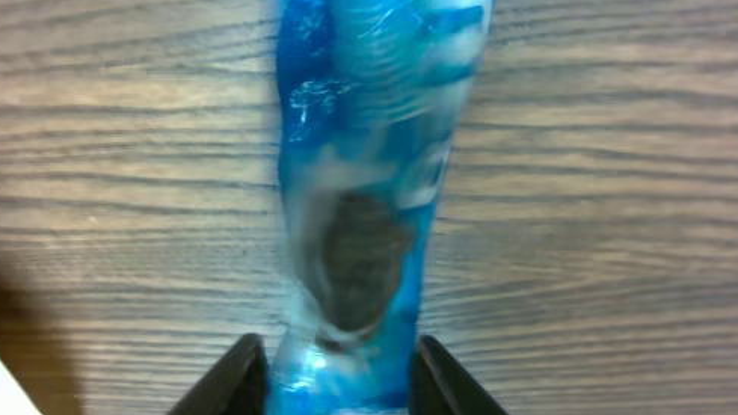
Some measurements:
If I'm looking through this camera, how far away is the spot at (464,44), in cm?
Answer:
13.6 centimeters.
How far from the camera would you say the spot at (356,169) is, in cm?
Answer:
14.1 centimeters.
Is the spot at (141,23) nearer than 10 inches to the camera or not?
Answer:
Yes.
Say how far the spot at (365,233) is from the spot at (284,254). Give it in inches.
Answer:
1.2 inches.
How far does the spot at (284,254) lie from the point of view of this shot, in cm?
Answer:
16.0 centimeters.
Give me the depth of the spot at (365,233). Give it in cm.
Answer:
14.7 centimeters.
